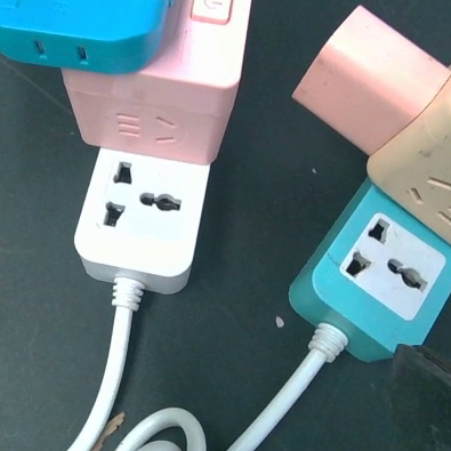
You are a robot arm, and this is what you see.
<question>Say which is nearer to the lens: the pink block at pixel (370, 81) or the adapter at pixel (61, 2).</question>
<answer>The adapter.</answer>
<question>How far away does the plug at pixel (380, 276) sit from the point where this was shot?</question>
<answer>178 mm.</answer>
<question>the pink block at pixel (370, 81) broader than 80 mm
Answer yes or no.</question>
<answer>No.</answer>
